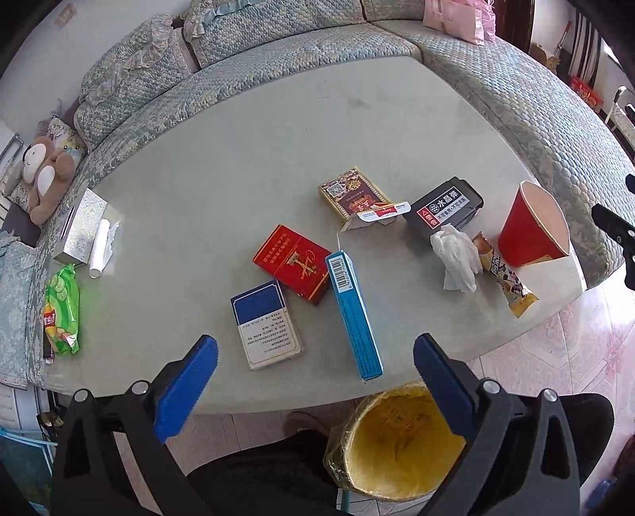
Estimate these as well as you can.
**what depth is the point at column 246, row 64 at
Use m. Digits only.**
0.724

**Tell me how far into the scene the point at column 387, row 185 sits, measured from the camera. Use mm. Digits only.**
302

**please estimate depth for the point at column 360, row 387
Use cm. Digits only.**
22.8

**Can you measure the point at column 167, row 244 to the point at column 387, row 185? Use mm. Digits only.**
352

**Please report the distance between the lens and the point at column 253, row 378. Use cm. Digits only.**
25.2

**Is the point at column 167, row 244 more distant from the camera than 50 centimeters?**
No.

